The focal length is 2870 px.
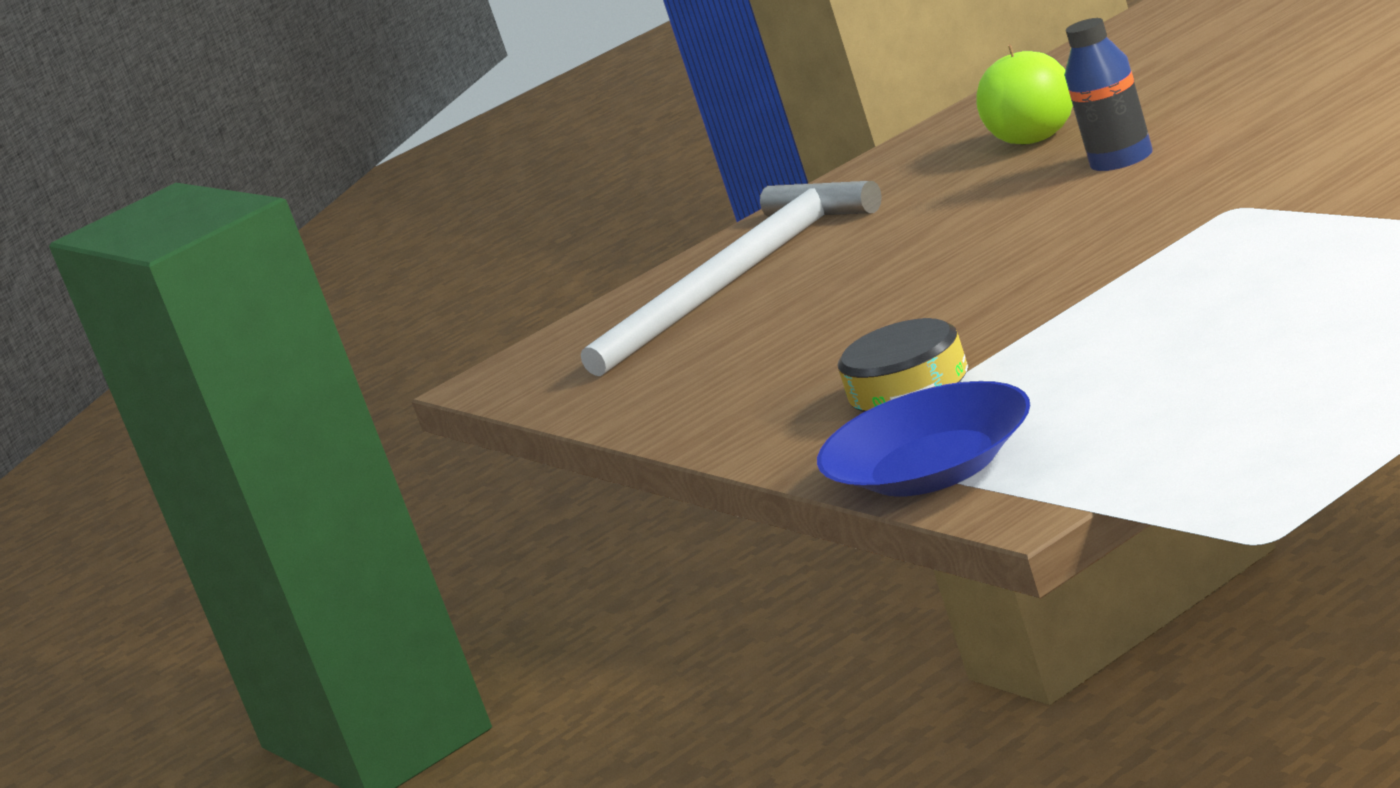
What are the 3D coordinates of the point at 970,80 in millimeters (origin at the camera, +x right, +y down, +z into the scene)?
(294, -341, 3125)

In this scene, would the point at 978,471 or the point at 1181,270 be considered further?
the point at 1181,270

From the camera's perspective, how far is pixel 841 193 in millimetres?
2352

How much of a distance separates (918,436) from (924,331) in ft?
0.365

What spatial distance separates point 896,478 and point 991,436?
6.8 centimetres

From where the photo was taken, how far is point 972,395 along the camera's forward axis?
1.876 metres

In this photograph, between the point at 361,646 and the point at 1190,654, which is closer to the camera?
the point at 1190,654

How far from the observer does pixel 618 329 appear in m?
2.206

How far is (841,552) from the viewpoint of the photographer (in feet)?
12.715

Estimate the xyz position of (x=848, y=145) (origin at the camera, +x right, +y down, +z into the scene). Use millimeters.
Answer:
(160, -269, 3102)

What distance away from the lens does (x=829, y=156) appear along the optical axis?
3141mm

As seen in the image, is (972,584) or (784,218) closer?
(784,218)

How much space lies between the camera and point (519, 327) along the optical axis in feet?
17.090

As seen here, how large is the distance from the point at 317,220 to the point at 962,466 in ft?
15.466

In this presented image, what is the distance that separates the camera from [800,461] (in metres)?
1.916

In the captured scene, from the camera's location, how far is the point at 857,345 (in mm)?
1979

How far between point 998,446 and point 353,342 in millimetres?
3759
